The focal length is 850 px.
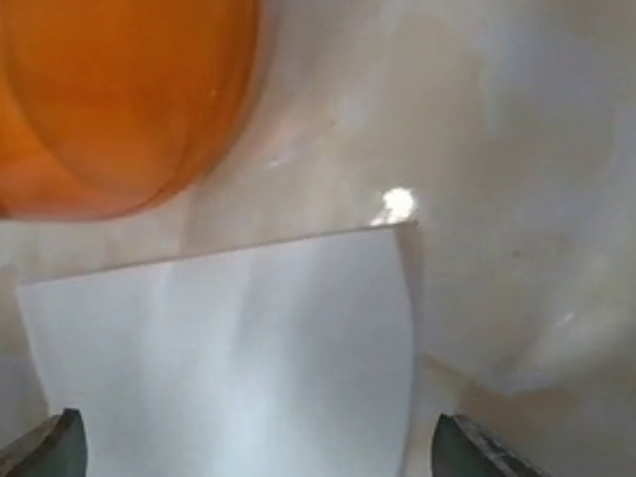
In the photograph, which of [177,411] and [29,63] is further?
[177,411]

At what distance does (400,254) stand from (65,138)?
0.06 m

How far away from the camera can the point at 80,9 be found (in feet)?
0.42

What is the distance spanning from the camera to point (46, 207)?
0.15m

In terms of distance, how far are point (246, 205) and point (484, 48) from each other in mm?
58

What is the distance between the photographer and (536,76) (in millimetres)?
131

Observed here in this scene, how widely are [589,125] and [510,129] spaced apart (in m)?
0.01

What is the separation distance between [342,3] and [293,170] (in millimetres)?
31

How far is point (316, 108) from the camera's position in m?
0.15

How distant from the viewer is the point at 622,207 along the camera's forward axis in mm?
126

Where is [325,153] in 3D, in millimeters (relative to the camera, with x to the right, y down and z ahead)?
(1, -15, 155)

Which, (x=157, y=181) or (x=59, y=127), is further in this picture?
(x=157, y=181)

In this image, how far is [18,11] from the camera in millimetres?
121

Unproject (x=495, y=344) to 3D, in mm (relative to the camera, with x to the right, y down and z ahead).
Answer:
(30, 18, 142)

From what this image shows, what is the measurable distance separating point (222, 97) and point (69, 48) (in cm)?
3.6

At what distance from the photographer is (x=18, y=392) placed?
23.2cm

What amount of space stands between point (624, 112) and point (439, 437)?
0.06 meters

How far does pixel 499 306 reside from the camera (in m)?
0.14

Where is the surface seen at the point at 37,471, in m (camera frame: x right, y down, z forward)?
(-0.039, 0.032, 0.112)

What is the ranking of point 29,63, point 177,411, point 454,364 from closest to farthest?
1. point 29,63
2. point 454,364
3. point 177,411

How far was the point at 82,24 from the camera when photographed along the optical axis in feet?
0.43

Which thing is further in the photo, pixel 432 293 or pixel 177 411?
pixel 177 411

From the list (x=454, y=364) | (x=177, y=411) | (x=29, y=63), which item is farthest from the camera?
(x=177, y=411)
